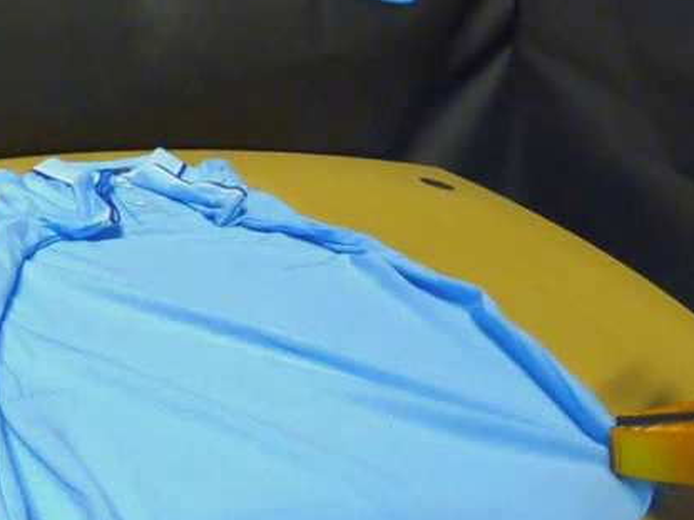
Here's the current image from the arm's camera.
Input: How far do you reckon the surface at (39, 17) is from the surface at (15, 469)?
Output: As the crow flies, the surface at (39, 17) to the surface at (15, 469) is 63.0 cm.
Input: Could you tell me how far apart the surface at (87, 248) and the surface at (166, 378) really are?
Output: distance from the surface at (87, 248) to the surface at (166, 378) is roughly 16.9 cm
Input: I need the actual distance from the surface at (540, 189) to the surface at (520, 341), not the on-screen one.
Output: The direct distance between the surface at (540, 189) and the surface at (520, 341) works out to 99.9 cm.
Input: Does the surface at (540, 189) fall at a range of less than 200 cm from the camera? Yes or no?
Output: yes
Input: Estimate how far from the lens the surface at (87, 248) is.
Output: From the viewpoint of this photo, the surface at (87, 248) is 33.9 cm away.
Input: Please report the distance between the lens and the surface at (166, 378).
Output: The surface at (166, 378) has a depth from the camera of 22.0 cm.
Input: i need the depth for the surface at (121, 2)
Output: The camera's distance to the surface at (121, 2) comes out to 58.3 cm.
